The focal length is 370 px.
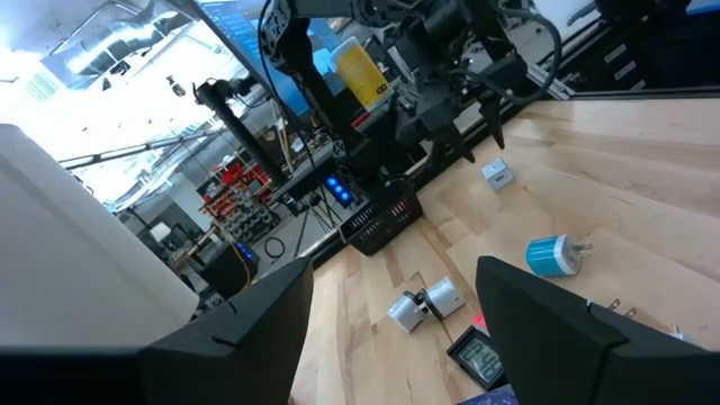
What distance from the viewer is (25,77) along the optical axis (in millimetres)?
3191

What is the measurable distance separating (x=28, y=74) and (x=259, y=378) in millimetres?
4415

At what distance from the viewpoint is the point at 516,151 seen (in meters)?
0.59

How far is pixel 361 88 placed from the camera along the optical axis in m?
1.11

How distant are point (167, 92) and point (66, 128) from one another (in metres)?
0.99

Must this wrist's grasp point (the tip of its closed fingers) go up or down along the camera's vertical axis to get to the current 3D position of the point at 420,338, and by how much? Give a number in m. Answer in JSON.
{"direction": "down", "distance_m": 0.119}

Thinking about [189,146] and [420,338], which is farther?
[189,146]

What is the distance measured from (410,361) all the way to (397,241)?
0.28 metres

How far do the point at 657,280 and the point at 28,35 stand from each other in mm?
4239

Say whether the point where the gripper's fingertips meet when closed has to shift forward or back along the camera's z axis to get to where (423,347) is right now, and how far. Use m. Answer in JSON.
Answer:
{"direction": "forward", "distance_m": 0.256}

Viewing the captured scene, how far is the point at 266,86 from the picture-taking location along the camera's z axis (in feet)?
3.18

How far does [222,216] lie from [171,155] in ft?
2.73

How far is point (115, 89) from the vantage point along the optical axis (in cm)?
361.7

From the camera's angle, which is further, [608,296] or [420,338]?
[420,338]

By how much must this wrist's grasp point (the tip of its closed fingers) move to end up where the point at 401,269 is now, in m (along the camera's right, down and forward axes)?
(0.045, 0.073, 0.423)

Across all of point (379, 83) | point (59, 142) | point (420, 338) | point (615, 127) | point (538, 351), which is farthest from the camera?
point (59, 142)

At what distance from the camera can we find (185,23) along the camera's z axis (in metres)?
3.54

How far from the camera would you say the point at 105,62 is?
11.210 feet

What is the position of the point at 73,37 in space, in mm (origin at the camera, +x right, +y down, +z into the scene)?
(-2604, -1516, 3242)

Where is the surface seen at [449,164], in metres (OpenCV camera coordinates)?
(0.176, -0.084, 0.743)

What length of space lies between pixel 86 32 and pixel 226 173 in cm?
174.9

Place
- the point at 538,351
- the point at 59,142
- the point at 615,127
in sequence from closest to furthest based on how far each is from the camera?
the point at 538,351, the point at 615,127, the point at 59,142

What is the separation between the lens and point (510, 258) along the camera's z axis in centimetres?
38.8

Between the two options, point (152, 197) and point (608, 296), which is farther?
point (152, 197)

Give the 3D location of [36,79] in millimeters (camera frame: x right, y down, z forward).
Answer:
(-2918, -1134, 3223)

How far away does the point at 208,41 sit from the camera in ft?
12.36

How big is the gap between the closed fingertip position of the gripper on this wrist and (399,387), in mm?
279
